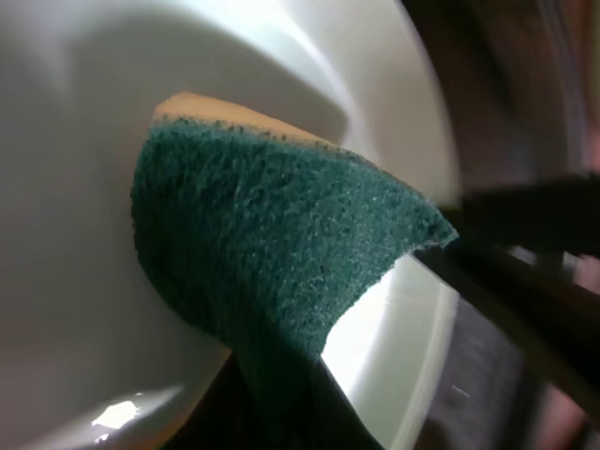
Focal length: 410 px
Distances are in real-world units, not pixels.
How far would I have to move to get from the spot at (148, 198) to the spot at (489, 36) in a straight line? Answer: approx. 13.4 cm
depth of the spot at (489, 36) Answer: approx. 14.7 cm
What is the Euclidean distance between the spot at (35, 313) and the spot at (531, 125)? Answer: approx. 18.3 cm
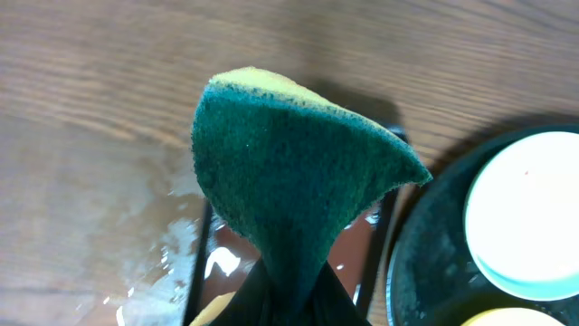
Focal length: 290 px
How far would I have to move to get from the spot at (2, 127) to the spot at (15, 28) in a straight line? Answer: approx. 10.6 cm
depth of the spot at (15, 28) Answer: approx. 30.9 cm
What is the Euclidean distance between the spot at (286, 16) and the spot at (177, 226)? Answer: approx. 26.1 cm
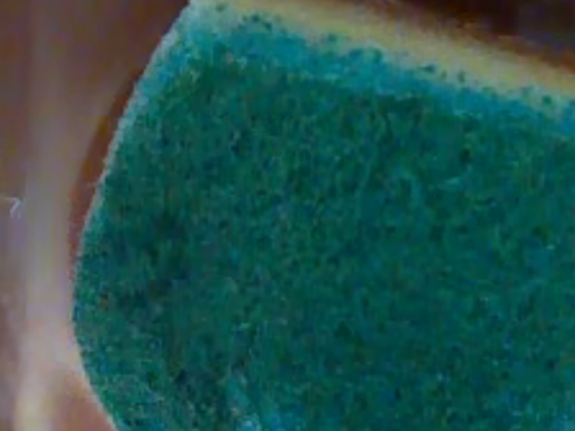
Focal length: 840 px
How far would I have to move to get from the spot at (85, 37) to the spot at (522, 39) in a straight line? Answer: approx. 4.3 cm
depth of the spot at (522, 39) Answer: approx. 8.0 cm
What is the Euclidean distance between the spot at (139, 50) and the spot at (39, 278)? Answer: approx. 2.8 cm
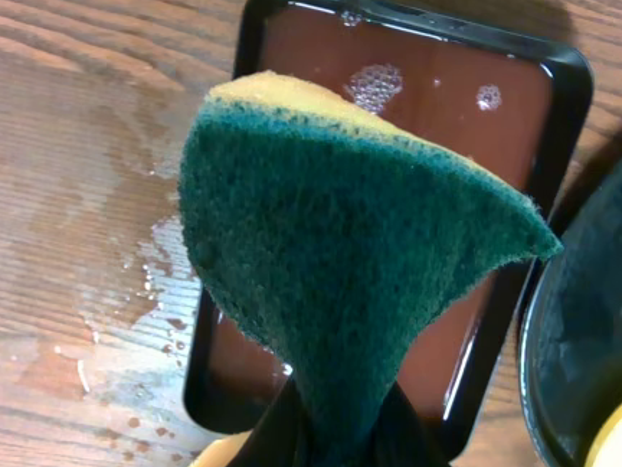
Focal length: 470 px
How far would I have to move to get from the spot at (258, 198) to the spot at (389, 206) in a straight line? Answer: approx. 1.9 cm
depth of the spot at (566, 49) Answer: approx. 23.4 cm
What is the Euclidean distance between the spot at (317, 43) and the spot at (340, 313)? Answer: approx. 23.2 cm
